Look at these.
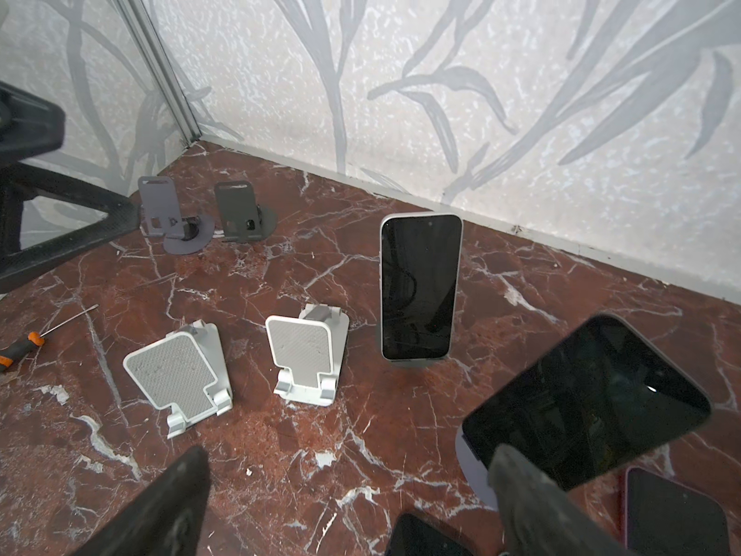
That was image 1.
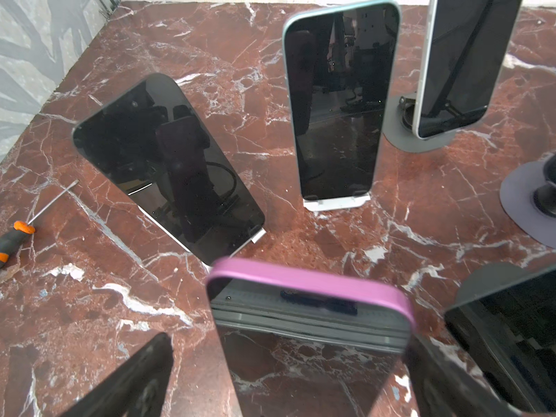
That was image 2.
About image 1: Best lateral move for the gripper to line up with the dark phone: right.
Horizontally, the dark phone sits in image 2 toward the left.
